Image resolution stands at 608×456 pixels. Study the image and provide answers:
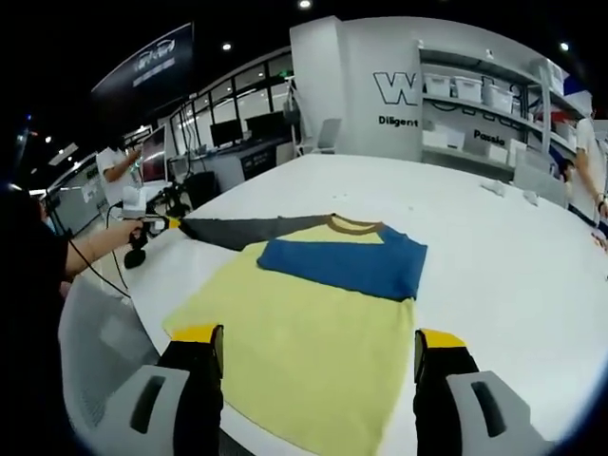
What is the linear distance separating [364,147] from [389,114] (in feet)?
1.98

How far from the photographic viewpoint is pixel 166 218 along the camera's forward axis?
0.42 meters

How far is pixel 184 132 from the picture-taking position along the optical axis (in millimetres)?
4472

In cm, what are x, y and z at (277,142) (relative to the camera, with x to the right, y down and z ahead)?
(-49.3, -126.6, 241.7)

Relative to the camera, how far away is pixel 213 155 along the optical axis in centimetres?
219.7

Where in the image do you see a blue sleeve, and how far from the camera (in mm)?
(347, 266), 347 mm

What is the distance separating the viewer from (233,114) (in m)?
3.57

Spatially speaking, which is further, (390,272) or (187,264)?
(187,264)

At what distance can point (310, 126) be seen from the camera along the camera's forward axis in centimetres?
236.8

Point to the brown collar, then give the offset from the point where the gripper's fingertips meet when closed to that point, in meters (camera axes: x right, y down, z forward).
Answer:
[353,225], offset (0.078, -0.084, 0.325)

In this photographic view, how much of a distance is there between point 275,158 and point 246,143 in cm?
49.1

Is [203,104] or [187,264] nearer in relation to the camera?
[187,264]

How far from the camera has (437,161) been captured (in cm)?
198.9

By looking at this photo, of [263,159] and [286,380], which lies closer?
[286,380]

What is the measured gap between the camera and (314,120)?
90.52 inches

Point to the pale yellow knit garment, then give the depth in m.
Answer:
[304,337], 0.244 m

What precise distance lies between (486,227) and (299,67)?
282.5cm

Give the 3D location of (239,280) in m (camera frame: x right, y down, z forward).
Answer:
(-0.137, 0.078, 0.343)

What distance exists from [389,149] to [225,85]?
3.84 meters

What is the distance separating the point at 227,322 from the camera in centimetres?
26.9
